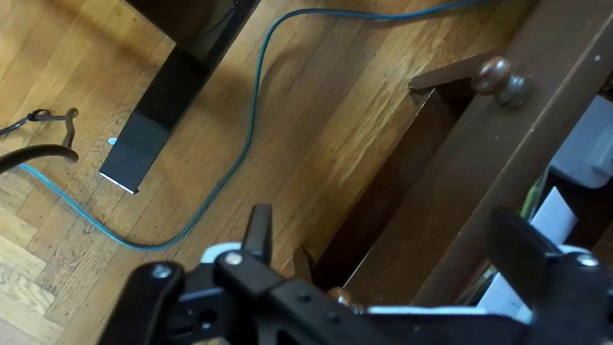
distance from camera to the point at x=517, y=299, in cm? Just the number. 26.0
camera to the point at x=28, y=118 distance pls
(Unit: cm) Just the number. 78.5
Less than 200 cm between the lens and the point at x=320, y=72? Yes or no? yes
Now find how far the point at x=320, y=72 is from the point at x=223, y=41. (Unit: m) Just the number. 0.233
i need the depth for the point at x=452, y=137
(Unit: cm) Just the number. 30.9
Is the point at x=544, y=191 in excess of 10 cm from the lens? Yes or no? yes
